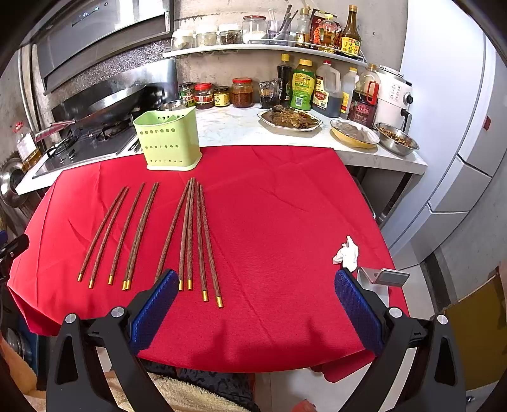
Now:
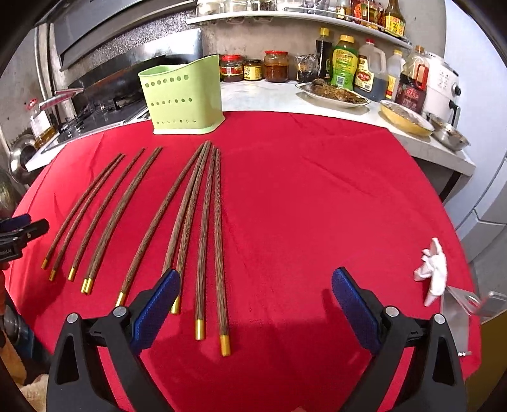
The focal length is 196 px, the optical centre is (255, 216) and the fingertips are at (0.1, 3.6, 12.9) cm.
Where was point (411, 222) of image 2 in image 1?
[341, 227]
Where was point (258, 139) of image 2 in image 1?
[228, 174]
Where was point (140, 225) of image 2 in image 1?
[157, 244]
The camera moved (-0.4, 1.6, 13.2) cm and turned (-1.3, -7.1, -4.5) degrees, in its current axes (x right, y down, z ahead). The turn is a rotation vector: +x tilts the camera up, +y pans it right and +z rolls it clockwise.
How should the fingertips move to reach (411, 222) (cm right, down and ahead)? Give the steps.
In image 1: (341, 227)
Lens distortion: too large to triangulate
Estimated depth ~ 18.4 cm
Right of the camera ~ 19.1 cm
Down from the camera ~ 0.7 cm
From the fingertips = (right, down, depth) - fingertips = (19.1, 0.7, 18.4) - (0.1, 3.6, 12.9) = (19.0, -2.9, 5.5) cm
Between the fingers? no
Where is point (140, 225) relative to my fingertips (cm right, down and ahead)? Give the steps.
In image 1: (157, 244)
Lens distortion: significant, but it mostly cancels in the depth
Without the rotation = (157, 244) rotated by (1.3, 7.1, 4.5) degrees = (184, 232)
Disparity in x = 184 - 140 = 44 px
Pixels from centre = 184 - 255 = -71 px
Depth = (focal length * move right - pixels from centre * move ahead) / disparity = (196 * (-0.4) - (-71) * 13.2) / 44 = (-78.4 - (-937.2)) / 44 = 858.8 / 44 = 19.5 cm
Right of the camera ~ -13.1 cm
Down from the camera ~ 1.0 cm
From the fingertips = (right, down, depth) - fingertips = (-13.1, 1.0, 19.5) - (0.1, 3.6, 12.9) = (-13.2, -2.6, 6.6) cm
Between the fingers? no
